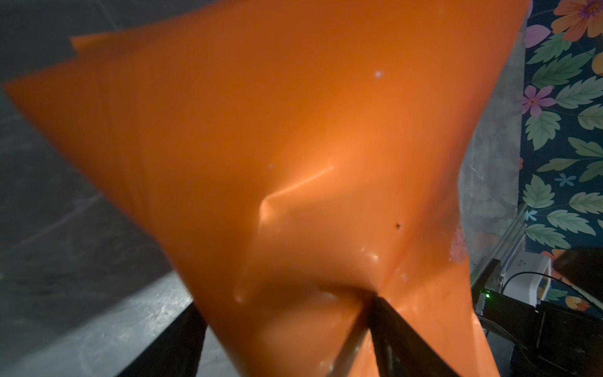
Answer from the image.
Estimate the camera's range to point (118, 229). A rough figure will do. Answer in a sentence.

Along the camera's viewing axis, point (118, 229) is 0.09 m out.

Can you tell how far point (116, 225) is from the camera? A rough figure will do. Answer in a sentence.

Point (116, 225) lies at roughly 0.09 m from the camera.

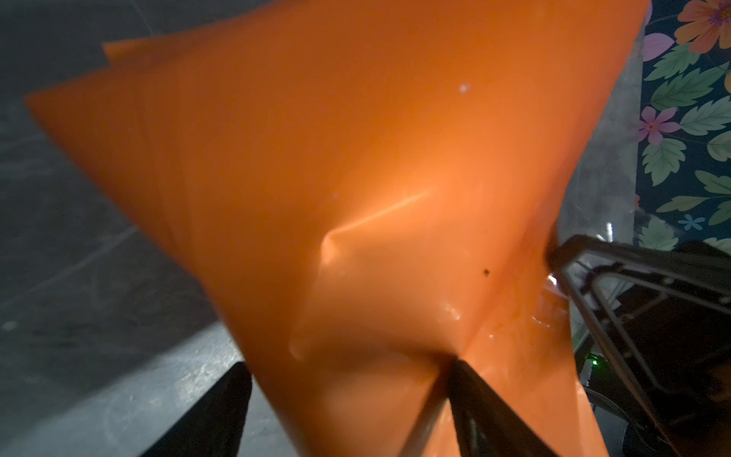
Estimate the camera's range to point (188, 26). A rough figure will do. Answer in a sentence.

Along the camera's viewing axis, point (188, 26) is 0.08 m out.

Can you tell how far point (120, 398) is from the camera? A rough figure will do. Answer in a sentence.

Point (120, 398) lies at roughly 0.09 m from the camera.

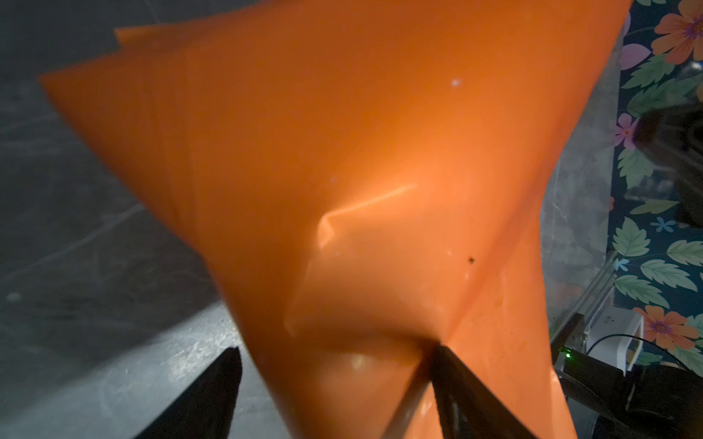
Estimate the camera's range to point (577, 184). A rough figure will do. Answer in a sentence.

Along the camera's viewing axis, point (577, 184) is 0.32 m out.

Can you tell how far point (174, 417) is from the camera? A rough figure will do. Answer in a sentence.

Point (174, 417) lies at roughly 0.06 m from the camera.

